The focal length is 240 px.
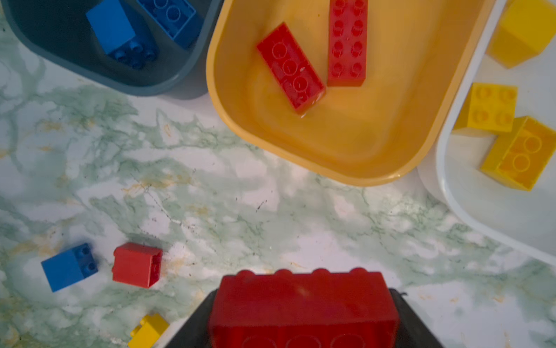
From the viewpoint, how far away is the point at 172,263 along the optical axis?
0.25 m

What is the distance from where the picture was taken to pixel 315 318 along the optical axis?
7.7 cm

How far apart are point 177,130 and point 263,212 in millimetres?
117

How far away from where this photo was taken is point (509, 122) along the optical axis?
0.511 ft

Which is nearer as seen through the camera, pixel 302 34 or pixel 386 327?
pixel 386 327

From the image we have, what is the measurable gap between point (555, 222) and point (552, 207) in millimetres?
13

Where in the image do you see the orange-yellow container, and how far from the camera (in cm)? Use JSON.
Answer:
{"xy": [362, 138], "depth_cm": 21.1}

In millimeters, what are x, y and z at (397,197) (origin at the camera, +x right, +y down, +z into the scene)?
(113, 21, 212)

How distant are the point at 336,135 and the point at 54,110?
293 mm

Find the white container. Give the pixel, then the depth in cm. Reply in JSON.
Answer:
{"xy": [527, 218], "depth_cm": 19.1}

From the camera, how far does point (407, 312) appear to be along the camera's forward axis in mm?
75

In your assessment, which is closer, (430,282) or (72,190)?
(430,282)

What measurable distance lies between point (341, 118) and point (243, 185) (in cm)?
11.2

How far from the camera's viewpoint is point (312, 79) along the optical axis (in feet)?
0.64

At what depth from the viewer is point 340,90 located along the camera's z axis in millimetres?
212

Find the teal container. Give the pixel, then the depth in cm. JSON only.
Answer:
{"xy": [52, 1], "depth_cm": 21.6}

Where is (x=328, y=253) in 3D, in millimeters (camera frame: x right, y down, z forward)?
(50, 72, 226)

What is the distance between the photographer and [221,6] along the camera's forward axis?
0.16m

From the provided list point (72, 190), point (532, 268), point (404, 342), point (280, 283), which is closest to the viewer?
point (404, 342)

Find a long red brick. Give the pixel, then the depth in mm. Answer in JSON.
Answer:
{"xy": [303, 328], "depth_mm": 77}

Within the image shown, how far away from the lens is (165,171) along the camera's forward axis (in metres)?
0.25
